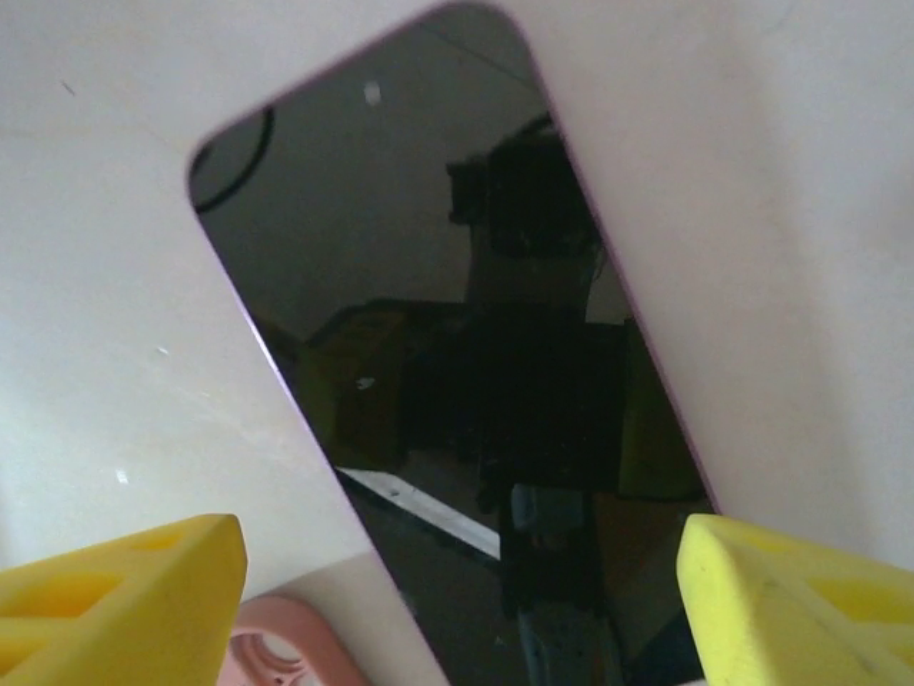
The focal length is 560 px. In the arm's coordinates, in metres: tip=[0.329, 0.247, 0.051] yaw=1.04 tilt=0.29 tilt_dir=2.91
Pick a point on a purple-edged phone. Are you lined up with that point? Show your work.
Purple-edged phone: pixel (457, 329)
Where the gripper would land: (472, 482)
Gap right in the picture ≈ -0.003 m
Gap up in the picture ≈ 0.033 m
Picture right, in the arm's axes = (cos(yaw), sin(yaw)) = (cos(1.04), sin(1.04)) = (0.506, 0.862)
Picture up, in the arm's axes = (-sin(yaw), cos(yaw)) = (-0.862, 0.506)
Move = gap right × picture right + gap up × picture up = -0.003 × (0.506, 0.862) + 0.033 × (-0.862, 0.506) = (-0.030, 0.014) m
Goal = tip + move = (0.329, 0.247) + (-0.030, 0.014) = (0.299, 0.261) m
Length of the move = √((-0.030)² + 0.014²) = 0.033 m
Lined up (within 0.02 m)? 0.033 ≥ 0.02, so no
